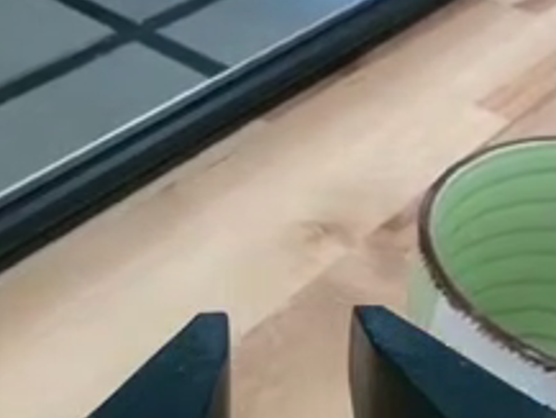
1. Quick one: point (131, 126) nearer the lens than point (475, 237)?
Nope
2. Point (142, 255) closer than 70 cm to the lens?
Yep
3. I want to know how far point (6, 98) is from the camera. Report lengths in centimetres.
~195.6 cm
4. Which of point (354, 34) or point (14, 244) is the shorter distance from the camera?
Point (14, 244)
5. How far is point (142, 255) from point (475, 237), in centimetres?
~16.0 cm
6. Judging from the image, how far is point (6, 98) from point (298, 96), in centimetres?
~166.6 cm
